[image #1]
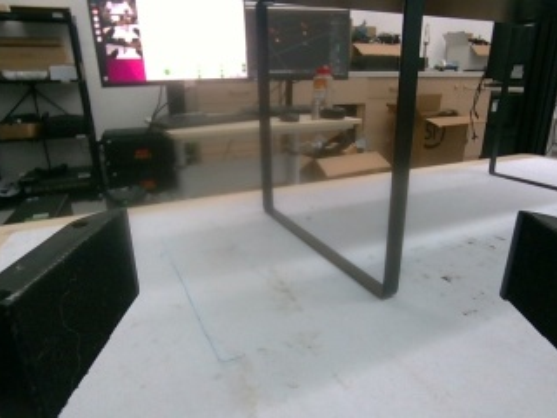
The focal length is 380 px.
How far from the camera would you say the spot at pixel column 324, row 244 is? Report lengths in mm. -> Its depth is about 322mm.
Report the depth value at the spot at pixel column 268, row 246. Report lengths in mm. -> 325mm or so.
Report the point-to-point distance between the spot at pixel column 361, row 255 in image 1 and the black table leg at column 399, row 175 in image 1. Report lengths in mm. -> About 107mm.
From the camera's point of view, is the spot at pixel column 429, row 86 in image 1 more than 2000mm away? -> yes
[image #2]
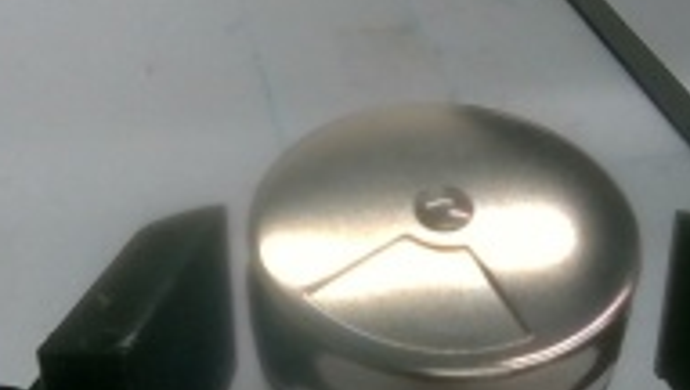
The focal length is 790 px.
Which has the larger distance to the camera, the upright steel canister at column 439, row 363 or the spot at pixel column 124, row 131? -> The spot at pixel column 124, row 131, I'd say.
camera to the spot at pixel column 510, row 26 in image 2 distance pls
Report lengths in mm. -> Depth: 264mm.
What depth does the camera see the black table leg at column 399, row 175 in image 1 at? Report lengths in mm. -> The black table leg at column 399, row 175 in image 1 sits about 217mm away.
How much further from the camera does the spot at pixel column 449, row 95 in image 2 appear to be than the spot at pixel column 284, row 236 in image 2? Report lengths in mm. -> Depth difference is 160mm.
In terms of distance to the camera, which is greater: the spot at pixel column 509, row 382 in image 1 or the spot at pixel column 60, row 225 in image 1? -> The spot at pixel column 60, row 225 in image 1 is more distant.
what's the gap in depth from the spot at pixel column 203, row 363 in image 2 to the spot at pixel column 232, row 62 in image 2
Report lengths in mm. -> The gap is 160mm.
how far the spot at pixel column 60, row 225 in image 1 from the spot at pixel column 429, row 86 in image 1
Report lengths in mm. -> I get 3054mm.
